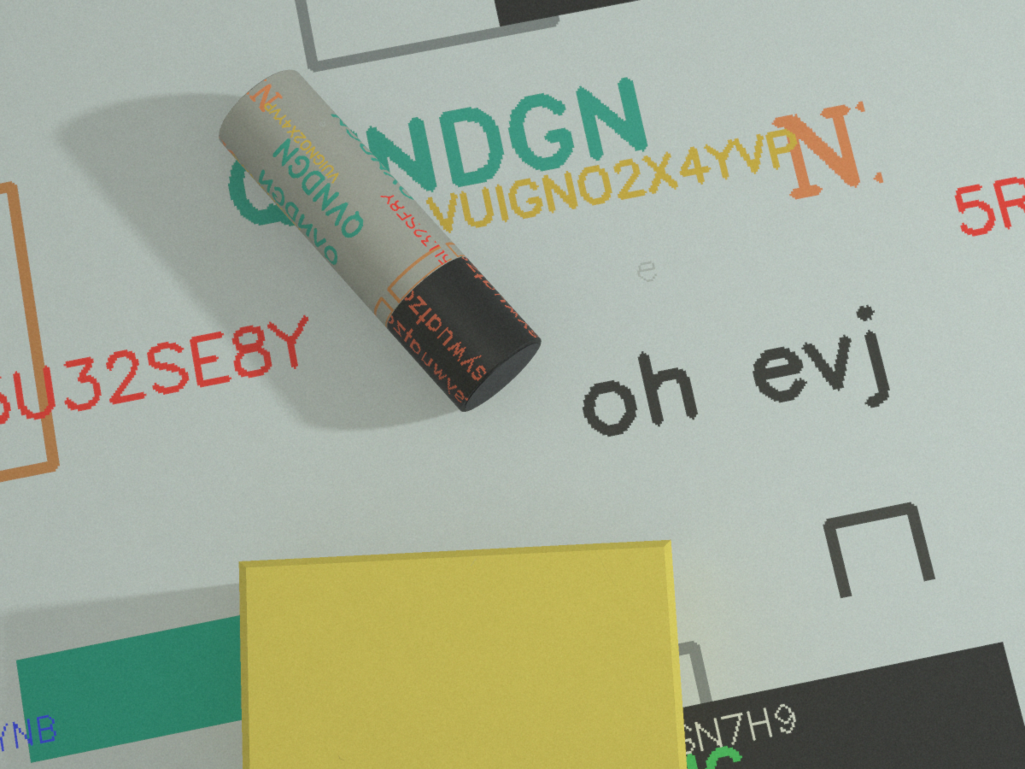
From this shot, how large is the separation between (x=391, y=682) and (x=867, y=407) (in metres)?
0.097

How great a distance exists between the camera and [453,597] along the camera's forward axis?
32.7cm

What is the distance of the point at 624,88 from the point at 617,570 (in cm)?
9.4

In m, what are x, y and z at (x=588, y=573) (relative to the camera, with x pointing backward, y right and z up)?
(-0.328, 0.012, -0.030)

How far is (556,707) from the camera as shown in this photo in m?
0.323

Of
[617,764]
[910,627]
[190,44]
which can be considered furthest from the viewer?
[190,44]

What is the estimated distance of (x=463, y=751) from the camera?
1.054ft

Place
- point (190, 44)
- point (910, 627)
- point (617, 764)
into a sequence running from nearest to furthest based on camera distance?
point (617, 764) → point (910, 627) → point (190, 44)

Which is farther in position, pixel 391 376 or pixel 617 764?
pixel 391 376

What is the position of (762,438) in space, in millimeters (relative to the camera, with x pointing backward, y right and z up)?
(-356, 43, -9)

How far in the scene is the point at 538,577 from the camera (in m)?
0.328

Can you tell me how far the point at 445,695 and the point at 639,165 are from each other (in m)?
0.104

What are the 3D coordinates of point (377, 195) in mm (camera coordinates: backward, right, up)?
(-349, -23, 32)

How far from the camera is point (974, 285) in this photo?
0.363m

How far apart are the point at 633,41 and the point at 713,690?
0.386ft

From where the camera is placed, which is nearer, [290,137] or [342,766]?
[342,766]

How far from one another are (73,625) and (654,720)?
10.1 centimetres

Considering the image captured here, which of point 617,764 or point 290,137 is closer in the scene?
point 617,764

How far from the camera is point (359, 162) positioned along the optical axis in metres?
0.351

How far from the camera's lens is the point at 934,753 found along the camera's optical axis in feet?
1.126

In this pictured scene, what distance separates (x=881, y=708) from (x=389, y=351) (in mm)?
104

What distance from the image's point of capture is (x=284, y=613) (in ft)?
1.071

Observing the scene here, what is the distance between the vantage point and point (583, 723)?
12.69 inches
